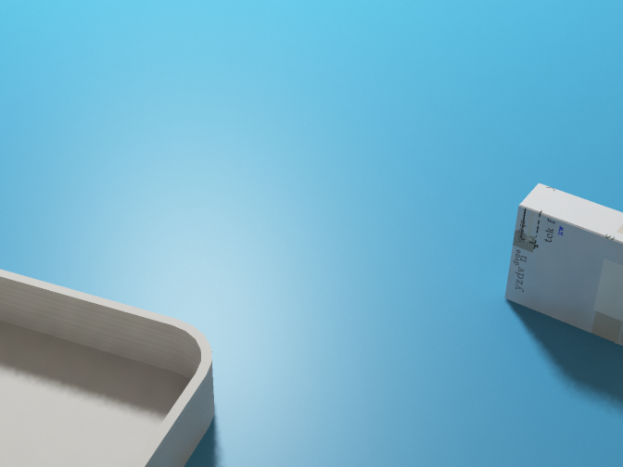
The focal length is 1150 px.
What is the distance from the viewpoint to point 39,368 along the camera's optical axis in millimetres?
645

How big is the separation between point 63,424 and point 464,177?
33.9 centimetres

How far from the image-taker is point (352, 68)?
36.59 inches

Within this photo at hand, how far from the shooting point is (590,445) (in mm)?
608

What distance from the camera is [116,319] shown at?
2.090ft

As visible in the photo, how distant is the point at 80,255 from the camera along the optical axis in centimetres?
73.1

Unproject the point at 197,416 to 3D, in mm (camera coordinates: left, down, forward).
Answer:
(59, 94, 594)

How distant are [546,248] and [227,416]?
0.678 feet

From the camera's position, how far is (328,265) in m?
0.726

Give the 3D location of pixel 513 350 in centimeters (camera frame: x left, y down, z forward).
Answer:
(-11.7, 6.8, 66.6)

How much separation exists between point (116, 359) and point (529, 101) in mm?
408

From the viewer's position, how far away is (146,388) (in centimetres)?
63.3

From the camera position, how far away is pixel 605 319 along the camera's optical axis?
2.185 ft
